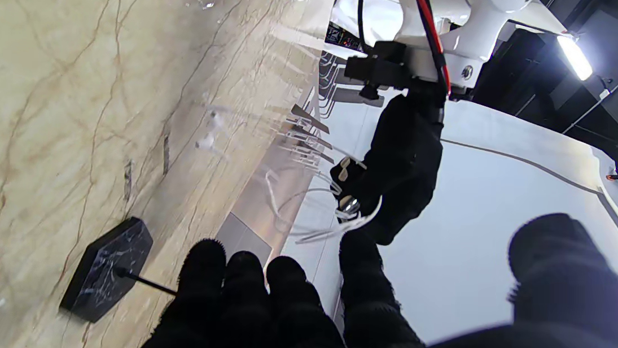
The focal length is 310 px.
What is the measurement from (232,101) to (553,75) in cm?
467.9

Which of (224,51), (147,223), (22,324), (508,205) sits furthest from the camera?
(508,205)

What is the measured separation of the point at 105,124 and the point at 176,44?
0.313 ft

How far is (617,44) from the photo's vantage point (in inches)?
117.15

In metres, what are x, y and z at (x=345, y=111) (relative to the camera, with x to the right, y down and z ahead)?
(0.138, -0.238, 1.172)

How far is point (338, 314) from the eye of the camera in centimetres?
63.0

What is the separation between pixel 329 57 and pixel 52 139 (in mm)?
1211

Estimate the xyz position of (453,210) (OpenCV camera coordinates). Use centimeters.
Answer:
(41.9, 10.5, 91.6)

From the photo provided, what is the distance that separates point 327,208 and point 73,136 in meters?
0.646

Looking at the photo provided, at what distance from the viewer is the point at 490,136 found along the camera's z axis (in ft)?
3.978

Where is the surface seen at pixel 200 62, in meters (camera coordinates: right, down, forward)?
(-0.111, -0.114, 0.306)

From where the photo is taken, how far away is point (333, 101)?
1191mm

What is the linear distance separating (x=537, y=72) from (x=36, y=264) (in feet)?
16.430

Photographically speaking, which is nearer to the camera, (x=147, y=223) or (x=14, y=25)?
(x=14, y=25)

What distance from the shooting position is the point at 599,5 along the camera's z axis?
11.304ft

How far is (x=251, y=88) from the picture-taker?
0.489 m

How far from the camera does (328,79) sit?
1231mm

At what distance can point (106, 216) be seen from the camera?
253 millimetres

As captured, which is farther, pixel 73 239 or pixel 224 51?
pixel 224 51

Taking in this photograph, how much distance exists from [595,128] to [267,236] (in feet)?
12.089

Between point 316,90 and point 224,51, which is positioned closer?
point 224,51

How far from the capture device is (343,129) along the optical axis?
109.4 centimetres

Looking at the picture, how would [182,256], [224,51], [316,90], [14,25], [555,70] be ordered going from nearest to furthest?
[14,25] → [224,51] → [182,256] → [316,90] → [555,70]
